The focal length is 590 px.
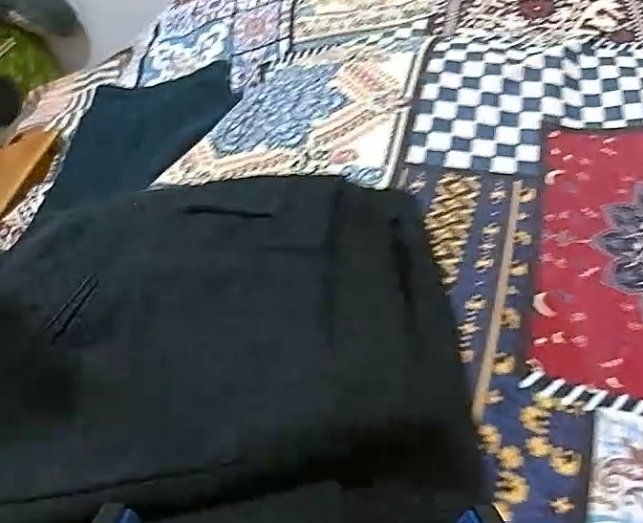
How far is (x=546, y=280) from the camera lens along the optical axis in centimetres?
28.5

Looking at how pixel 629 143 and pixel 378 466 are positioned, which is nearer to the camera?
pixel 378 466

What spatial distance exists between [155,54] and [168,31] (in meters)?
0.046

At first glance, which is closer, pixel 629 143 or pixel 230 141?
pixel 629 143

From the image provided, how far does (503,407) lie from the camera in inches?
8.61

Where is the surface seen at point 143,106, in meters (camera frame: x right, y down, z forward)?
(-0.193, -0.178, 0.625)

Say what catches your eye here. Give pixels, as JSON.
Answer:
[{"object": "black pants", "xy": [199, 370]}]

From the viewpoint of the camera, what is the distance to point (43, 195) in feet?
2.113

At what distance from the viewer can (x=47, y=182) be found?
670 millimetres

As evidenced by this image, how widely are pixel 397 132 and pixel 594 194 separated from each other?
13.6 cm

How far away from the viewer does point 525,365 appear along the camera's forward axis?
0.783 feet

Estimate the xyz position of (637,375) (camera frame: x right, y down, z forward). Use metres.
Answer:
(0.141, 0.045, 0.233)

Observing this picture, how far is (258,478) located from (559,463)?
0.116 meters

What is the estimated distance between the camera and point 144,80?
2.357ft

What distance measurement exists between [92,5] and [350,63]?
147.1cm

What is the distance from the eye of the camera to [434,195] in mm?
352

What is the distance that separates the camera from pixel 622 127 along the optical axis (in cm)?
35.5

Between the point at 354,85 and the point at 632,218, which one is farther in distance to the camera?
the point at 354,85
